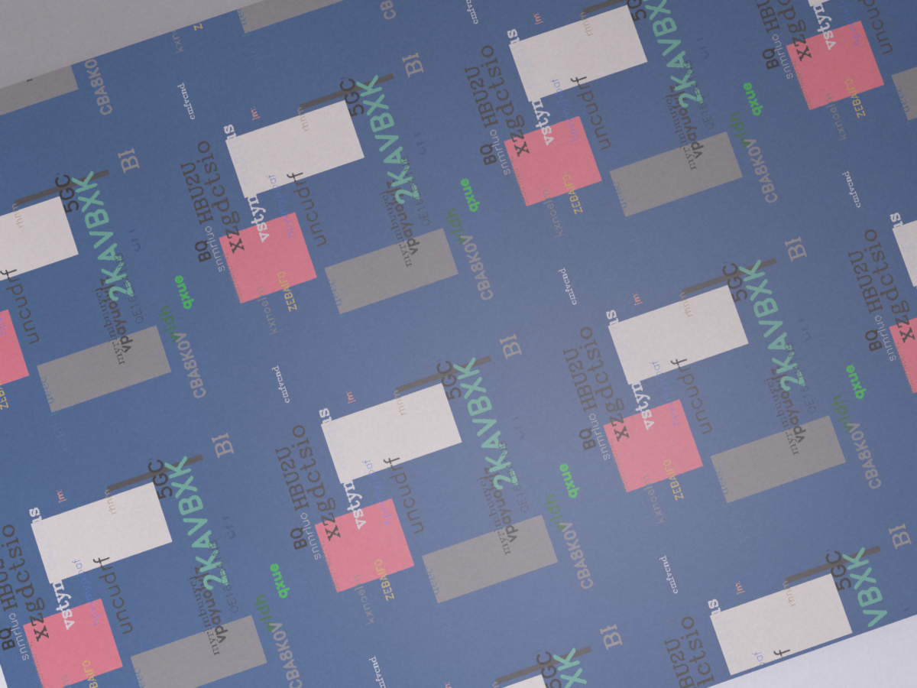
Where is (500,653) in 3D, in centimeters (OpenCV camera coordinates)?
(0.9, 6.4, 32.5)

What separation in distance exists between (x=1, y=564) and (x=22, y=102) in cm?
9.7

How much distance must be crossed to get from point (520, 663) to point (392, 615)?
0.03 m

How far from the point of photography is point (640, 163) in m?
0.33

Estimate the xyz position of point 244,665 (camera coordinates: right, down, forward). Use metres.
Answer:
(-0.044, 0.066, 0.324)

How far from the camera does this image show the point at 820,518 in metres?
0.33

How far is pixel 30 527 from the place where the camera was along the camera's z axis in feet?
1.07

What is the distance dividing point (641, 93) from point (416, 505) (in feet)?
0.33

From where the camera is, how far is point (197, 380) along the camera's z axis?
12.96 inches

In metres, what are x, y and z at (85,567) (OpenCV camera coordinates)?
(-0.077, 0.046, 0.326)

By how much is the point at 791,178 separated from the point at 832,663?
0.11 meters

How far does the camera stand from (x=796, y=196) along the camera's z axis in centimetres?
33.2

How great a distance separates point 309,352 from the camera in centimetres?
33.0

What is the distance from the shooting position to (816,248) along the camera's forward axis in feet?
1.09

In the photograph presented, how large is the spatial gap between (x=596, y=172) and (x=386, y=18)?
5.5cm

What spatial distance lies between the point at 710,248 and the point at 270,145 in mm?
95

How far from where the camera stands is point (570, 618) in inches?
12.80

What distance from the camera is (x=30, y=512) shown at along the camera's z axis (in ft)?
1.07
